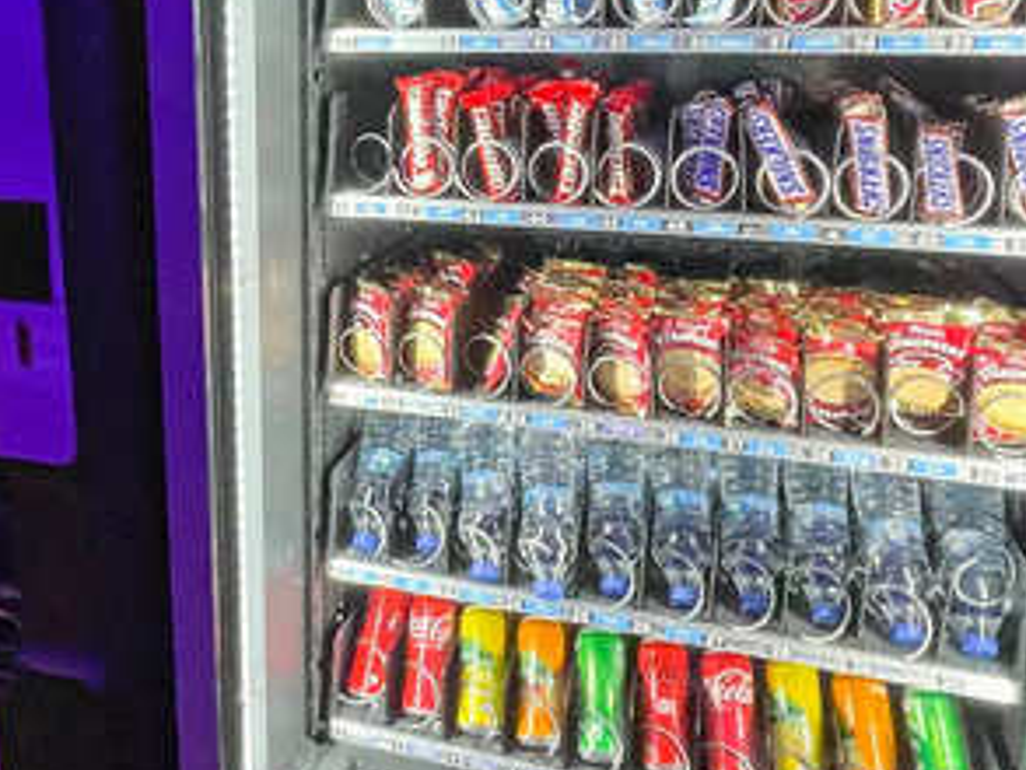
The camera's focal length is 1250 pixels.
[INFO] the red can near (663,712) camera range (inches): 56
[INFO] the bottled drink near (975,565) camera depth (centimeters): 131
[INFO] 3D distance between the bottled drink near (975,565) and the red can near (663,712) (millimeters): 369
